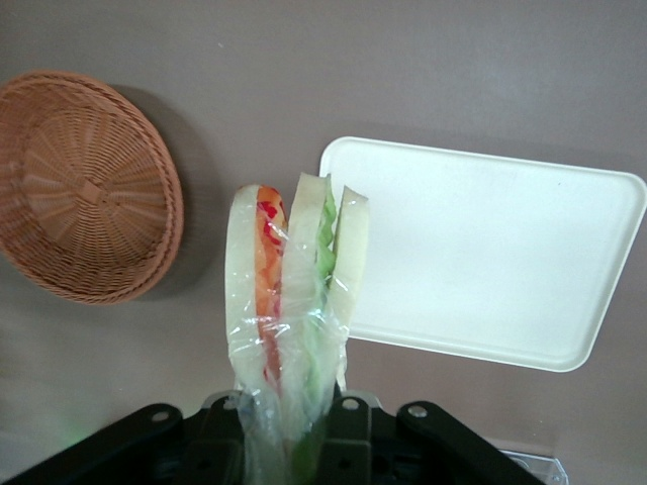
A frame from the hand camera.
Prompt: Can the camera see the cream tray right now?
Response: yep

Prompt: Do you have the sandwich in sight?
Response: yep

